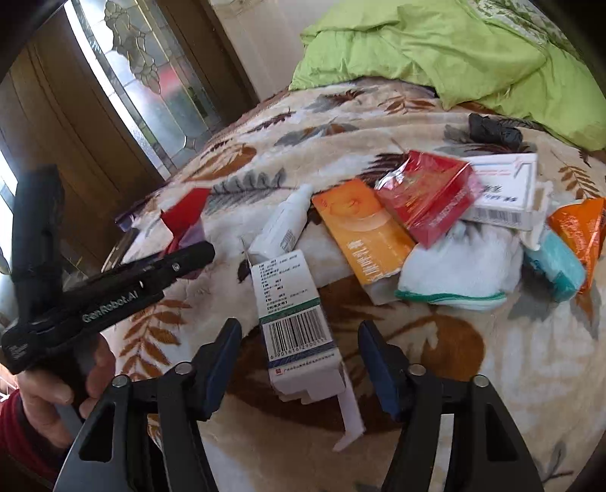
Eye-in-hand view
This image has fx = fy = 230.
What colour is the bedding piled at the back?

The bedding at the back is light green.

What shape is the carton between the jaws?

A rectangular box

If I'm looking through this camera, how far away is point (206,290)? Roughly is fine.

I'd estimate 19 cm.

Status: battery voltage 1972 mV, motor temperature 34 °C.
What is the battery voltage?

1972 mV

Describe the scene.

A hand-held gripper reaches over a bed covered with a leaf-patterned blanket. Small boxes, packets and a white tube or bottle are spread across it. Green bedding is piled at the back, and a decorative glass panel is on the left.

